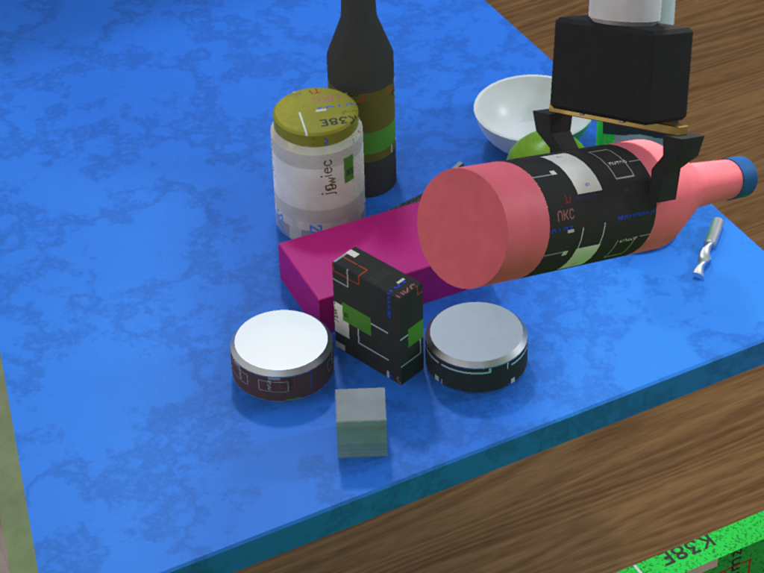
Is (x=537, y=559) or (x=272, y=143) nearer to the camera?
(x=272, y=143)

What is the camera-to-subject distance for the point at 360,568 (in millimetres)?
2749

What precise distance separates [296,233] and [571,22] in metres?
0.565

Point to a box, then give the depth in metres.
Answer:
(378, 315), 1.790 metres

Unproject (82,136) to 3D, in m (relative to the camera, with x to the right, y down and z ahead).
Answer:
(-0.288, -0.144, 2.110)

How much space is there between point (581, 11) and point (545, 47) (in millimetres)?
131

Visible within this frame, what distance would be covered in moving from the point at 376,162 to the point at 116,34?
15.61 inches

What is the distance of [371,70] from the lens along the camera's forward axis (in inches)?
76.27

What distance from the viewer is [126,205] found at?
6.633 feet

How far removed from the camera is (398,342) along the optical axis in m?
1.790

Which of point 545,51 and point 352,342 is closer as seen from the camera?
point 352,342

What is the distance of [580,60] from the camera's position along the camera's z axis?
56.86 inches

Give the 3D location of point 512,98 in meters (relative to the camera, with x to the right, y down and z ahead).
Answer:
(0.126, -0.181, 2.106)

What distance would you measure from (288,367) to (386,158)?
29.8 centimetres

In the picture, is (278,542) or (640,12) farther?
(278,542)

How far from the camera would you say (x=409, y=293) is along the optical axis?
5.794ft

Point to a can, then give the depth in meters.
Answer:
(476, 348), 1.798 meters

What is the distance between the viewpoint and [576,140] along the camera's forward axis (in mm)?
1973

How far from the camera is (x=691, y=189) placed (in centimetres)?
147.9
